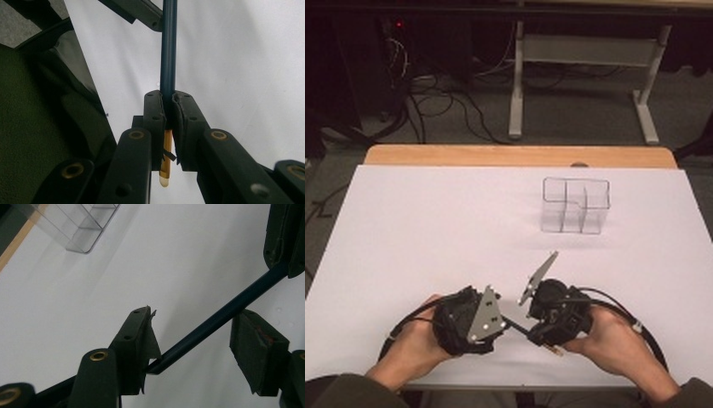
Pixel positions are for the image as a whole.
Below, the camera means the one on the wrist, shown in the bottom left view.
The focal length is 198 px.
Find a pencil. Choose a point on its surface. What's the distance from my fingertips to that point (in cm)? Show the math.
Where the fingertips would meet: pixel (189, 326), depth ≈ 11.4 cm
Pencil: pixel (216, 319), depth ≈ 9.6 cm
Forward = object depth - fingertip depth = 9.6 - 11.4 = -1.8 cm
Right of the fingertips ≈ 1.2 cm
Down from the fingertips ≈ -0.4 cm
Straight-line distance = √(forward² + right² + down²) = √((-1.8)² + 1.2² + (-0.4)²) = 2.2 cm
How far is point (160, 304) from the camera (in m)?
0.26
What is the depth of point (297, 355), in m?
0.07
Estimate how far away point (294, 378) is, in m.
0.07
